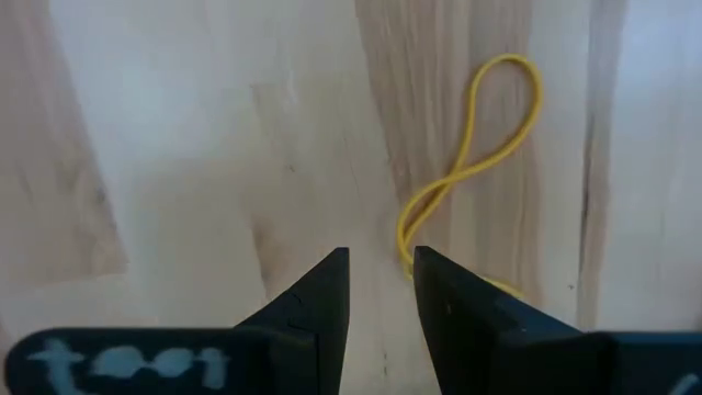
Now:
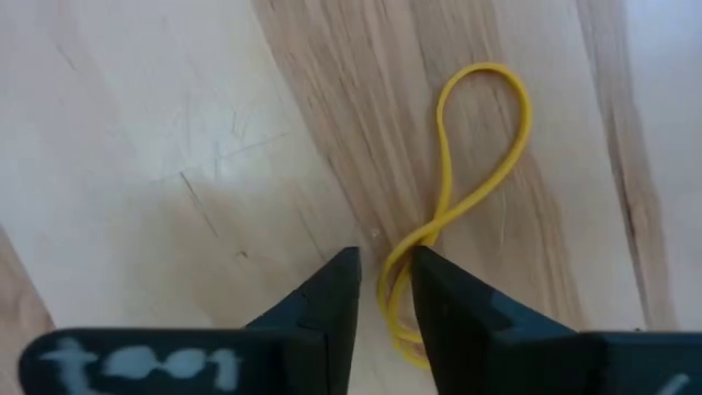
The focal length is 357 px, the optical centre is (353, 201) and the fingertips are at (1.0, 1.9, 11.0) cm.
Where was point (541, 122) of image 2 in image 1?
[543, 112]
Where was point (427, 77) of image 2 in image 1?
[469, 54]
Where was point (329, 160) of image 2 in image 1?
[379, 104]
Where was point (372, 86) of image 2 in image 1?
[427, 52]
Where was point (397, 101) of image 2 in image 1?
[443, 68]
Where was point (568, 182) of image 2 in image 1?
[551, 166]
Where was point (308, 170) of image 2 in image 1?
[361, 108]
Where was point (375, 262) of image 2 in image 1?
[398, 202]
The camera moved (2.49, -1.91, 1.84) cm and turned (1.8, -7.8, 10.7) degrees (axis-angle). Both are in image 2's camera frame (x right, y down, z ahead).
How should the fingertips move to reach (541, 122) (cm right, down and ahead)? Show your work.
Match in image 1: (543, 112)
Lens distortion: small
With the camera's turn undone = (543, 112) rotated by (-1.8, 7.8, -10.7) degrees = (587, 76)
Parallax in x = 587 - 541 = 46 px
Pixels from centre = 587 - 353 = 234 px
Depth = (focal length × move right - pixels from centre × move ahead) / parallax = (357 × 2.49 - 234 × 1.84) / 46 = (888.93 - 430.56) / 46 = 458.37 / 46 = 10.0 cm
Right of the camera = (x - centre x) × depth / focal length = (541 - 353) × 10.0 / 357 = 5.3 cm
Down from the camera = (y - centre y) × depth / focal length = (122 - 201) × 10.0 / 357 = -2.2 cm
Offset = (right, down, depth) - fingertips = (5.3, -2.2, 10.0) - (1.0, 1.9, 11.0) = (4.3, -4.1, -1.0) cm
Between the fingers? no
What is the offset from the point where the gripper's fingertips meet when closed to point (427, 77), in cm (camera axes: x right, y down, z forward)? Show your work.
Match in image 1: (469, 54)
Lens distortion: small
With the camera's turn undone = (469, 54) rotated by (-1.8, 7.8, -10.7) degrees = (493, 36)
Parallax in x = 493 - 427 = 66 px
Pixels from centre = 493 - 353 = 140 px
Depth = (focal length × move right - pixels from centre × move ahead) / parallax = (357 × 2.49 - 140 × 1.84) / 66 = (888.93 - 257.6) / 66 = 631.33 / 66 = 9.6 cm
Right of the camera = (x - centre x) × depth / focal length = (427 - 353) × 9.6 / 357 = 2.0 cm
Down from the camera = (y - centre y) × depth / focal length = (77 - 201) × 9.6 / 357 = -3.3 cm
Offset = (right, down, depth) - fingertips = (2.0, -3.3, 9.6) - (1.0, 1.9, 11.0) = (1.0, -5.2, -1.4) cm
Between the fingers? no
